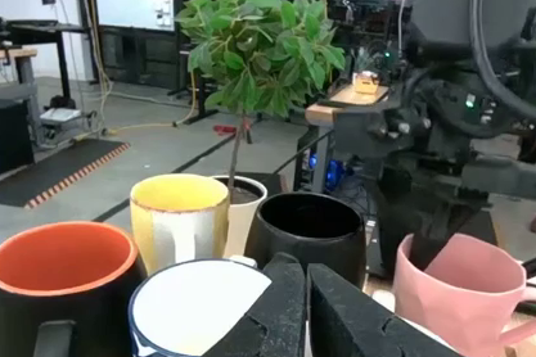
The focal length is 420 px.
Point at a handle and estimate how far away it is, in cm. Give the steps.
Location: (55, 330)
Opposite edges: (37, 342), (71, 345)
Apparent span = sqrt((71 - 37)**2 + (345 - 342)**2) = 34 px
Actual span ~ 1.9 cm
Depth = focal length * actual span / apparent span = 420 * 1.9 / 34 = 23.5 cm
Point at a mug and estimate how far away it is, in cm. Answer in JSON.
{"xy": [462, 297], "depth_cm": 29.3}
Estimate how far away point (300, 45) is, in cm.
53.4
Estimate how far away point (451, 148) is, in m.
0.281
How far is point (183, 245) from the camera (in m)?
0.339
